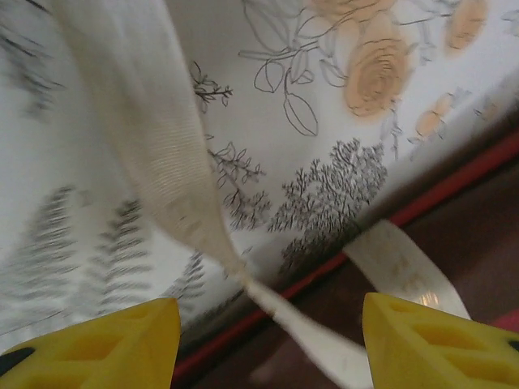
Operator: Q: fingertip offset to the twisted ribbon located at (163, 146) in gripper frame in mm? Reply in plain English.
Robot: The TCP reaches the twisted ribbon located at (163, 146) after a tool-frame translation of 30 mm to the left, 45 mm up and 17 mm forward.
